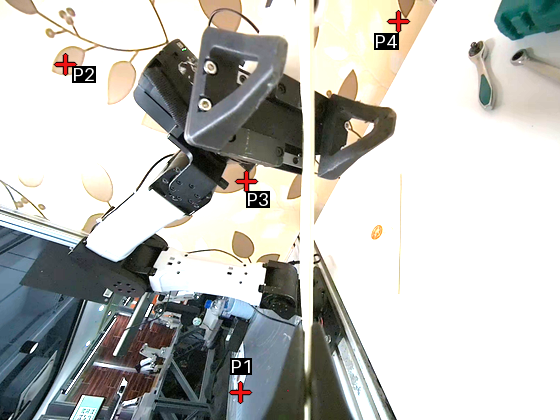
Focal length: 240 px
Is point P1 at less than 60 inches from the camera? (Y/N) Y
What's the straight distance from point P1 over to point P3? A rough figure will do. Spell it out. Twenty-four inches
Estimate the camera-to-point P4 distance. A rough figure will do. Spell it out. Twenty-four inches
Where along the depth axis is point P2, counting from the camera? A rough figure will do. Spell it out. Twenty-three inches
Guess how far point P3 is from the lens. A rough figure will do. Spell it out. Twenty-nine inches
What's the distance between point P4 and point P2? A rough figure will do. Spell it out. Thirty-three inches
